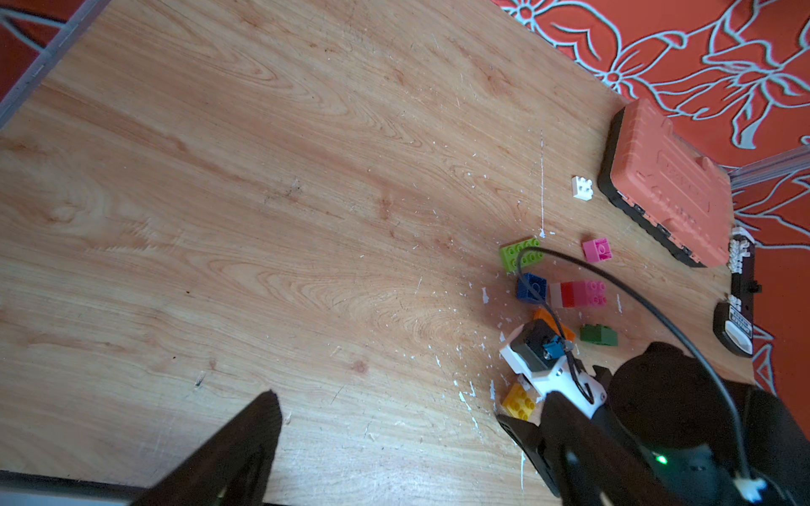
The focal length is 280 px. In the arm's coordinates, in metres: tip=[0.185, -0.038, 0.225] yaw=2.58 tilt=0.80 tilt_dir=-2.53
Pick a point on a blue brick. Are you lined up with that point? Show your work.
Blue brick: at (538, 283)
Where the gripper would land if lowered vertically: (333, 350)
Gap right in the picture ≈ 0.260 m
Gap up in the picture ≈ 0.073 m
Picture right, in the arm's axes = (cos(yaw), sin(yaw)) = (cos(2.58), sin(2.58)) = (-0.846, 0.533)
Picture up, in the arm's axes = (-sin(yaw), cos(yaw)) = (-0.533, -0.846)
Move = gap right * picture right + gap up * picture up = 0.260 * (-0.846, 0.533) + 0.073 * (-0.533, -0.846) = (-0.259, 0.077) m
Target = tip + move = (0.185, -0.038) + (-0.259, 0.077) = (-0.074, 0.039) m
Distance to move = sqrt((-0.259)^2 + 0.077^2) = 0.270 m
Lined up (within 0.02 m)? 0.270 >= 0.02, so no
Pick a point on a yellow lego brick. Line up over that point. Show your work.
Yellow lego brick: at (519, 405)
Where the gripper would land if lowered vertically: (333, 350)
Gap right in the picture ≈ 0.213 m
Gap up in the picture ≈ -0.061 m
Picture right, in the arm's axes = (cos(yaw), sin(yaw)) = (cos(2.58), sin(2.58)) = (-0.846, 0.533)
Picture up, in the arm's axes = (-sin(yaw), cos(yaw)) = (-0.533, -0.846)
Move = gap right * picture right + gap up * picture up = 0.213 * (-0.846, 0.533) + (-0.061) * (-0.533, -0.846) = (-0.148, 0.165) m
Target = tip + move = (0.185, -0.038) + (-0.148, 0.165) = (0.037, 0.127) m
Distance to move = sqrt((-0.148)^2 + 0.165^2) = 0.222 m
Lined up before moving (within 0.02 m)? 0.222 >= 0.02, so no
